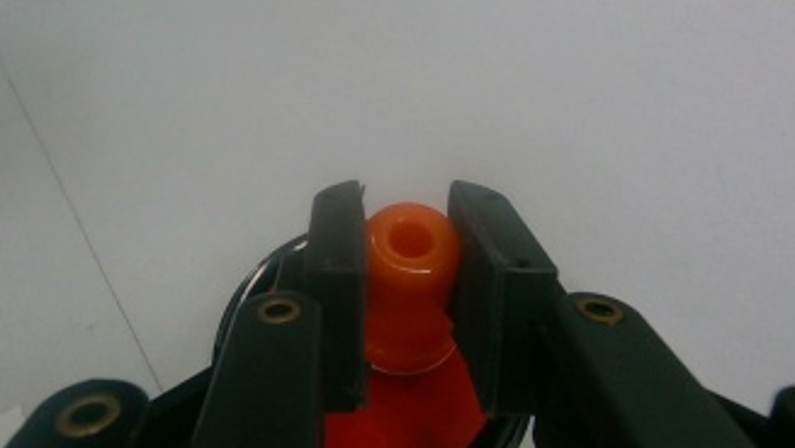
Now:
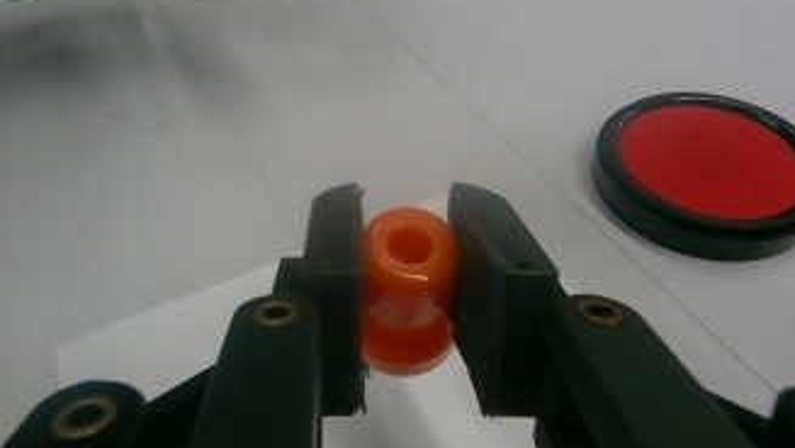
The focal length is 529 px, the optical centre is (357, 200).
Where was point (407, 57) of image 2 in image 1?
[26, 141]
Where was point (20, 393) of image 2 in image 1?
out of view
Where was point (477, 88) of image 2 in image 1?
[108, 196]
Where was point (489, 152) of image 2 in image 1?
[85, 320]
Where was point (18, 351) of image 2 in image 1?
out of view
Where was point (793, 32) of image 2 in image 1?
[533, 94]
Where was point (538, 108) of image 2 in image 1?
[183, 230]
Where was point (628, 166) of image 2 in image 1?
hidden
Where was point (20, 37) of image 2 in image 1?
out of view
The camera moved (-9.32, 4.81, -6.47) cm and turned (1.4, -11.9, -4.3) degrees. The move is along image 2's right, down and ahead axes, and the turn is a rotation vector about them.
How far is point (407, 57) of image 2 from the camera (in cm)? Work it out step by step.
Same point in image 1: (26, 141)
Lens distortion: small
Without the rotation = (26, 141) rotated by (-1.4, 11.9, 4.3) degrees = (168, 141)
Disparity in x = 168 - 407 = -239 px
Pixels from centre = 168 - 357 = -189 px
Depth = (focal length * move right - pixels from centre * move ahead) / disparity = (529 * (-9.32) - (-189) * (-6.47)) / (-239) = (-4930.28 - 1222.83) / (-239) = -6153.11 / (-239) = 25.7 cm
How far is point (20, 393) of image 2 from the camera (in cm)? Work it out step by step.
Same point in image 1: out of view, so can't triangulate
Estimated depth ~ 16.1 cm
